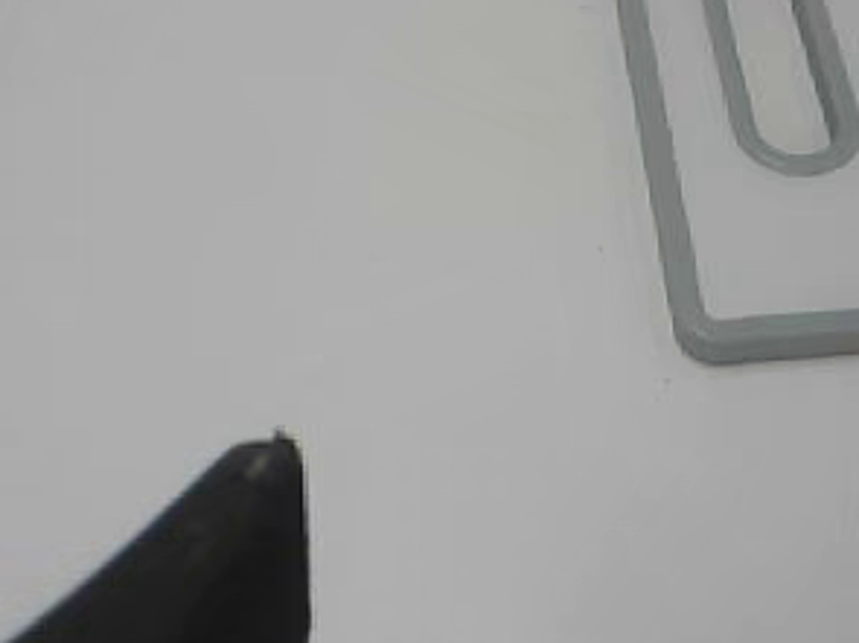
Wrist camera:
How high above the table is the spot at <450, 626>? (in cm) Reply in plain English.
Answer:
It's 0.0cm up.
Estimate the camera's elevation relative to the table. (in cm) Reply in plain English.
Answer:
The camera is at 33.8cm.
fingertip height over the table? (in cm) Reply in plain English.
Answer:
The tips are 22.4cm up.
